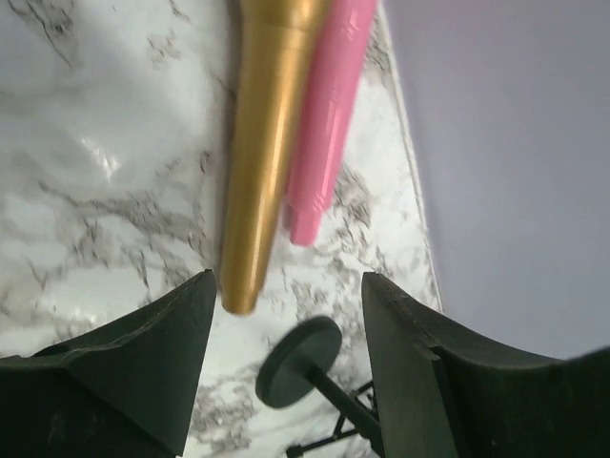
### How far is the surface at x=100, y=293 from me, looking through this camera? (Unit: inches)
8.0

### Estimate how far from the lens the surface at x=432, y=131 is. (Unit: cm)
33.4

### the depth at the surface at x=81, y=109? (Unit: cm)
15.8

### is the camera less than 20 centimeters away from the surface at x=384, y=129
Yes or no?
No.

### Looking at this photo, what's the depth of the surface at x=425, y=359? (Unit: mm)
75

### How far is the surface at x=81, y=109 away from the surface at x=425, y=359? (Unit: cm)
16.6

